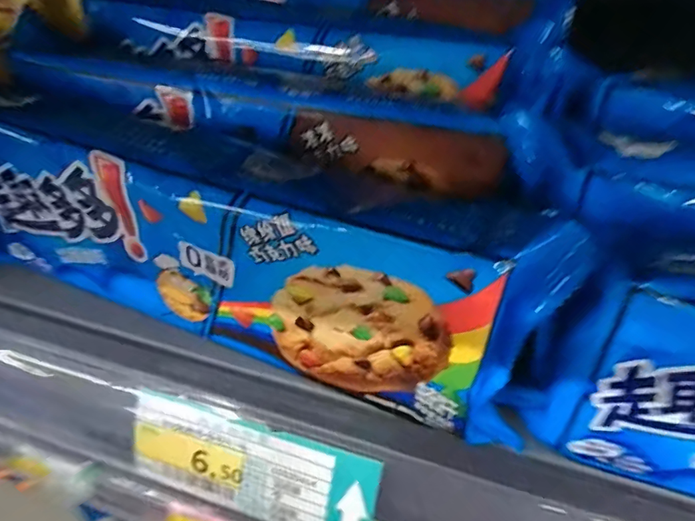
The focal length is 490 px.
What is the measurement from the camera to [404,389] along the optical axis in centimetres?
15.1

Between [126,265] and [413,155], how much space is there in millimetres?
110

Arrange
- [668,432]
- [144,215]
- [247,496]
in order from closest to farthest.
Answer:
[668,432] → [144,215] → [247,496]

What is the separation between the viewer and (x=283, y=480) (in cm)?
17.3

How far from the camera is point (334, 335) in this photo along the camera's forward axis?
0.153m

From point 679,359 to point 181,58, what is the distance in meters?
0.226

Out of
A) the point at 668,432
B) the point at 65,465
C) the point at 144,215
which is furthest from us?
the point at 65,465

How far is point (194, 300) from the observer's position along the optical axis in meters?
0.176

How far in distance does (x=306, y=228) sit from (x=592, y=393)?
89 millimetres

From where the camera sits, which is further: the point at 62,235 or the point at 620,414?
the point at 62,235

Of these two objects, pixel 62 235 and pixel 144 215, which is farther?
pixel 62 235

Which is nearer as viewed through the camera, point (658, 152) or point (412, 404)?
point (658, 152)

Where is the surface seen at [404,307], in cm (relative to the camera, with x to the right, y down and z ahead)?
(1.6, 1.3, 13.4)

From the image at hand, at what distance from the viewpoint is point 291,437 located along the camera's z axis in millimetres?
170

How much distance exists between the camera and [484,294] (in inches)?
4.63

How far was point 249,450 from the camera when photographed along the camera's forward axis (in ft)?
0.579

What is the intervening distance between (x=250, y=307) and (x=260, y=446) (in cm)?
5.2

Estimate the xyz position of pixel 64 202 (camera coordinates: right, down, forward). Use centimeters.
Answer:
(-10.0, -2.0, 17.7)

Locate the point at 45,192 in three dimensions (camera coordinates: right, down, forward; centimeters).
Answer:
(-10.8, -2.4, 18.1)

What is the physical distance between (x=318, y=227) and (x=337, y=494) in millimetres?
96

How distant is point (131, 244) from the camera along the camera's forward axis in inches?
6.79

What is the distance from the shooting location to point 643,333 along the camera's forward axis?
11.3 cm

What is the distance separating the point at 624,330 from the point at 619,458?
51mm
